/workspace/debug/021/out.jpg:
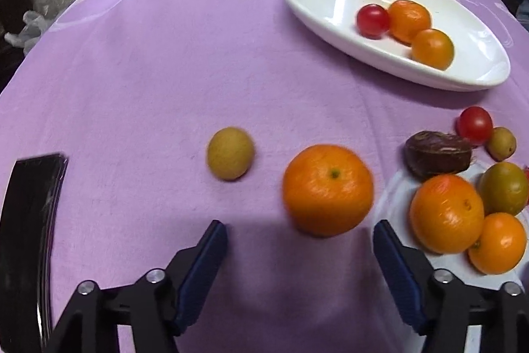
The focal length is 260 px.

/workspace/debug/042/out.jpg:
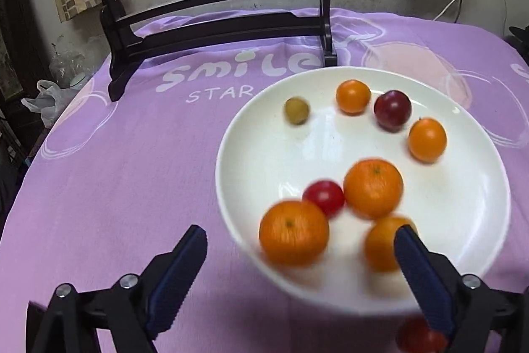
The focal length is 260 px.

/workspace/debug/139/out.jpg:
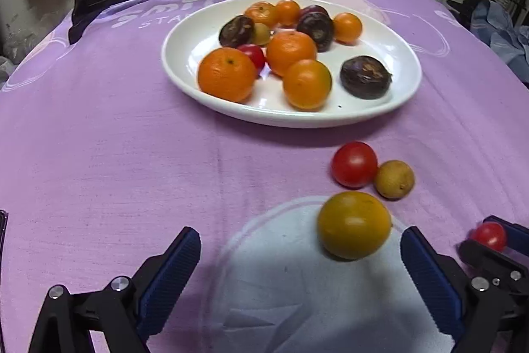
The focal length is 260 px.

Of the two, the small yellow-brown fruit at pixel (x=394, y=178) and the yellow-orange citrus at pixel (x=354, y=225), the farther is the small yellow-brown fruit.
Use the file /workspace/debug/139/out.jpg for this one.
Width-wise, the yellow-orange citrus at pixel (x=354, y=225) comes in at 39 mm.
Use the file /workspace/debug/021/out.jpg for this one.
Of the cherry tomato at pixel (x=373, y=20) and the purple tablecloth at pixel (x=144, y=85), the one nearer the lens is the purple tablecloth.
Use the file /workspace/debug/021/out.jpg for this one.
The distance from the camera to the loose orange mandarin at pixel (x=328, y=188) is 108 mm.
